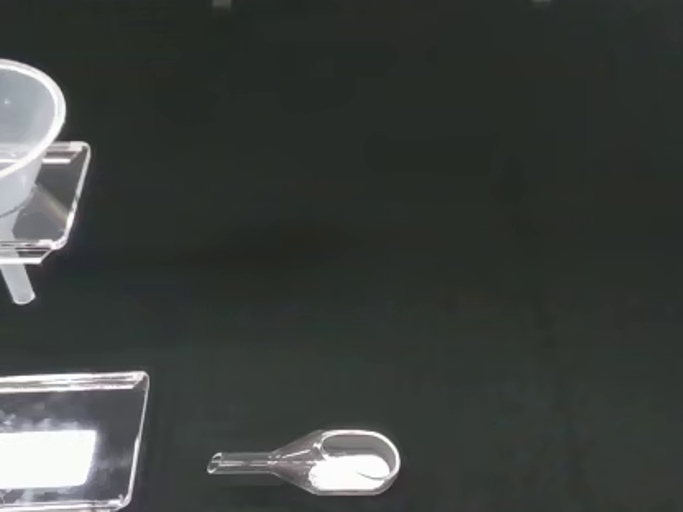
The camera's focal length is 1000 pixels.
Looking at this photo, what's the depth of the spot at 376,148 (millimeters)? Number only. 795
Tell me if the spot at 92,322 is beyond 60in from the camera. no
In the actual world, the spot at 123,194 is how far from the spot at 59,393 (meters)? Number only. 0.193
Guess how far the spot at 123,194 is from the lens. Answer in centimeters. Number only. 75.7
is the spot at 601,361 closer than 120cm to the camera yes
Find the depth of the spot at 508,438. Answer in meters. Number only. 0.581
